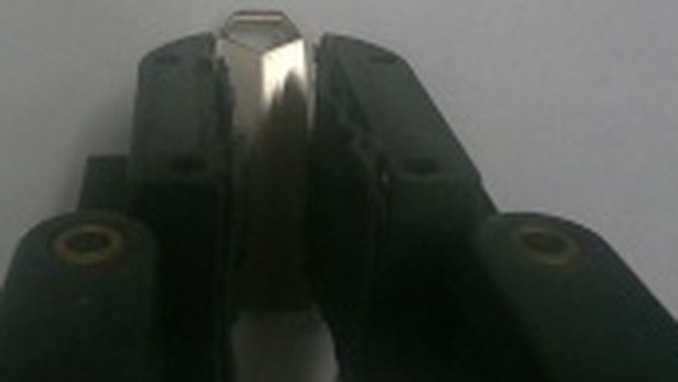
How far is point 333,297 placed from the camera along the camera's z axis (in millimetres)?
86

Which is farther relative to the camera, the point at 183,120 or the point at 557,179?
the point at 557,179

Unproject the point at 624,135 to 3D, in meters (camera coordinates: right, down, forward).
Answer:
(0.037, -0.008, 0.122)

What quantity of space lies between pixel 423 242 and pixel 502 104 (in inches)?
1.87

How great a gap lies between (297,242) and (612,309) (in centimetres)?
3.5

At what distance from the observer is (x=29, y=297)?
64 mm

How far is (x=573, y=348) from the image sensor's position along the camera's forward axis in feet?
0.21

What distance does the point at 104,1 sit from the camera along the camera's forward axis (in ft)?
0.36

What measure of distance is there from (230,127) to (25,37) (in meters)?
0.04

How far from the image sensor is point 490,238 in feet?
0.25

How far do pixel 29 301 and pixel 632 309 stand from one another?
0.147 ft

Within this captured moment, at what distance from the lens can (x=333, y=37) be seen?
107mm

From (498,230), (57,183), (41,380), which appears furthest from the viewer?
(57,183)

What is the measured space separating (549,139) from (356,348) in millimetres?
51

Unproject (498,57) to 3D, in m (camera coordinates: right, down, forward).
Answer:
(0.021, -0.018, 0.120)

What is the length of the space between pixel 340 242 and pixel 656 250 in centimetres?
5.3

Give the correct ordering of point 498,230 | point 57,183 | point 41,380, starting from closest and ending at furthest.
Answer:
point 41,380 < point 498,230 < point 57,183

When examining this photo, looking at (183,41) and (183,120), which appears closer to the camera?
(183,120)

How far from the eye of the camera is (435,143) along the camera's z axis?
0.267ft

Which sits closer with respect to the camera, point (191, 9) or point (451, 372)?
point (451, 372)

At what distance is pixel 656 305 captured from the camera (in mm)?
70

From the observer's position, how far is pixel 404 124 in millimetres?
84

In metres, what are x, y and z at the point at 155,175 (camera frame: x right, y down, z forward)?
(-0.016, -0.001, 0.075)
